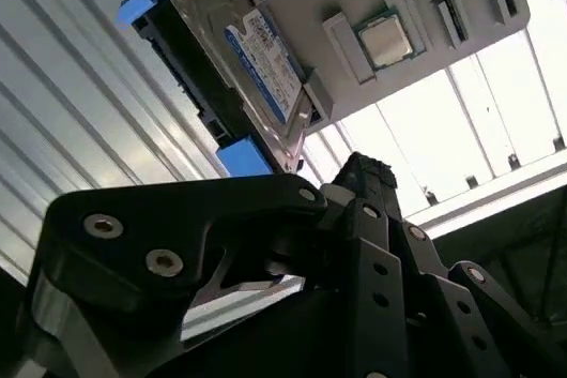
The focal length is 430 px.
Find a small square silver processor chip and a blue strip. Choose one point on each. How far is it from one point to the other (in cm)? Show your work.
Small square silver processor chip: pixel (385, 40), depth ≈ 31.3 cm
Blue strip: pixel (232, 41), depth ≈ 21.9 cm
Gap across the image ≈ 9.7 cm
Depth gap = 31.3 - 21.9 = 9.4 cm
Straight-line distance = sqrt(gap across the image^2 + depth gap^2) = sqrt(9.7^2 + 9.4^2) = 13.5 cm
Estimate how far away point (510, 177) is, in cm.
38.7
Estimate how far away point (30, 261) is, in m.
0.469
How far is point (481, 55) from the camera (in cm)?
33.3
